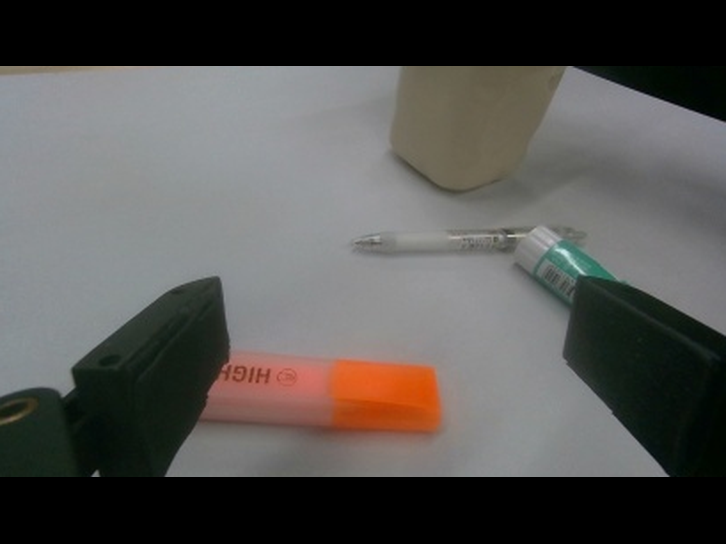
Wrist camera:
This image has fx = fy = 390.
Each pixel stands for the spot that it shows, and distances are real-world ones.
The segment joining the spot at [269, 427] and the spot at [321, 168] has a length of 18.3 centimetres.
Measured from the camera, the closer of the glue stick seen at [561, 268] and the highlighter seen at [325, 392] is the highlighter.
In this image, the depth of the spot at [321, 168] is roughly 27.0 centimetres.
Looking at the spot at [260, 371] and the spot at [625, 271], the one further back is the spot at [625, 271].
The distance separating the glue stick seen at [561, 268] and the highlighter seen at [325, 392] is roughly 13.6 centimetres.
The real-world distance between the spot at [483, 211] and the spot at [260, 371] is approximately 18.5 centimetres.
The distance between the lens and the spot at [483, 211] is 26.0 centimetres.
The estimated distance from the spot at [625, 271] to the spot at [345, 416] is 19.9 centimetres.
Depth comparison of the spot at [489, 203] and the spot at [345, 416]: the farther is the spot at [489, 203].
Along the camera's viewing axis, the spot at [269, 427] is 14.1 centimetres out.
